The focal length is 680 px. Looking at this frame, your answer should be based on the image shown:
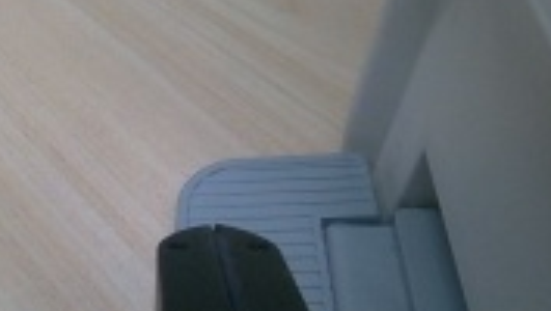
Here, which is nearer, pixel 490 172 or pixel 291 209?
pixel 490 172

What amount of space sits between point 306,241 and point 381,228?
0.014m

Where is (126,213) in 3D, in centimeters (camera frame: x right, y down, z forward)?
(-3.1, 1.2, 13.9)

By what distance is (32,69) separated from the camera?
0.163 m

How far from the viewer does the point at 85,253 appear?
0.129 meters

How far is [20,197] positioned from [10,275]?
20 mm

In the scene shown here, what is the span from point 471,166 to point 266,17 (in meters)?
0.105

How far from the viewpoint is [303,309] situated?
80mm

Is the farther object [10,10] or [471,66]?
[10,10]

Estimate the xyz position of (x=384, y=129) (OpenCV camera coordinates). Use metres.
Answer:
(0.020, -0.005, 0.137)

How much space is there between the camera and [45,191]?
0.453ft

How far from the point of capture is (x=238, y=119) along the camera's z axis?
0.165 metres

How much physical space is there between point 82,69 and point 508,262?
0.113 m

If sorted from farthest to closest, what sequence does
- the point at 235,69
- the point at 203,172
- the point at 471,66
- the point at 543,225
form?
1. the point at 235,69
2. the point at 203,172
3. the point at 471,66
4. the point at 543,225

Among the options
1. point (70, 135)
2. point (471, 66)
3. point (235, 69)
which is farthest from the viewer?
point (235, 69)

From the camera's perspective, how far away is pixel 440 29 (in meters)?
0.116

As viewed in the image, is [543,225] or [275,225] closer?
[543,225]

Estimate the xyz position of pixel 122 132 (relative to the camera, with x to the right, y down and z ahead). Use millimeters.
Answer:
(-35, -6, 155)

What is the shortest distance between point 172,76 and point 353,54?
5.0cm

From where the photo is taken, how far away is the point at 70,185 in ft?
0.462

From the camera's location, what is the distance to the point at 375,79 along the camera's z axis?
138mm

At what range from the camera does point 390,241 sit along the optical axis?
0.421 feet

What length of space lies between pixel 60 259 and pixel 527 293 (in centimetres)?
8.2
